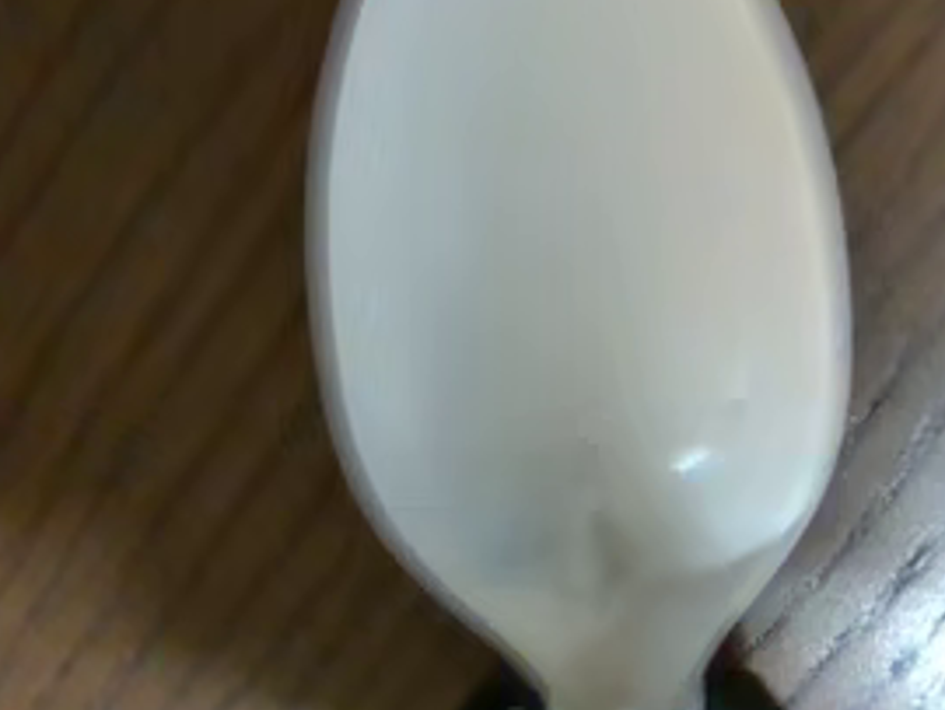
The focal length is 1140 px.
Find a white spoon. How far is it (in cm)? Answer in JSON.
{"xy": [579, 246], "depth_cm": 8.0}
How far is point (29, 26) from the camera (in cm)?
8.1
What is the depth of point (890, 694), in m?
0.094
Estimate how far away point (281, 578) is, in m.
0.093
